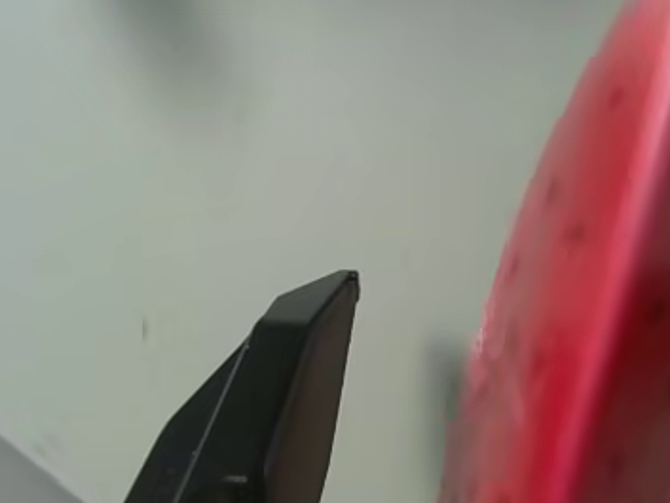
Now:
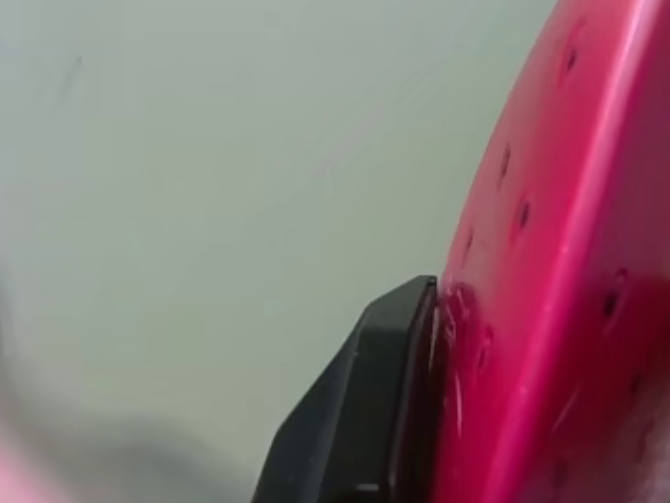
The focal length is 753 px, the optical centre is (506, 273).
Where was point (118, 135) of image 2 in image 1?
[195, 365]
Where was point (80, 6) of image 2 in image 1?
[150, 267]
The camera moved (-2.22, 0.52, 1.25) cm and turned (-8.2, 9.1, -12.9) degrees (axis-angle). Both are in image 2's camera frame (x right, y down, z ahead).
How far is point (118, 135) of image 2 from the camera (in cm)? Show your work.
Match in image 1: (195, 365)
Lens distortion: small
Without the rotation = (195, 365) rotated by (8.2, -9.1, 12.9) degrees = (43, 169)
Shift in x = 43 - 118 = -75 px
Pixels from centre = 43 - 506 = -463 px
Depth = (focal length * move right - pixels from centre * move ahead) / shift = (753 * (-2.22) - (-463) * 1.25) / (-75) = (-1671.66 - (-578.75)) / (-75) = -1092.91 / (-75) = 14.6 cm
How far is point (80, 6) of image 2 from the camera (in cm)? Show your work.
Match in image 1: (150, 267)
Lens distortion: small
Without the rotation = (150, 267) rotated by (8.2, -9.1, 12.9) degrees = (7, 49)
Shift in x = 7 - 80 = -73 px
Pixels from centre = 7 - 506 = -499 px
Depth = (focal length * move right - pixels from centre * move ahead) / shift = (753 * (-2.22) - (-499) * 1.25) / (-73) = (-1671.66 - (-623.75)) / (-73) = -1047.91 / (-73) = 14.4 cm
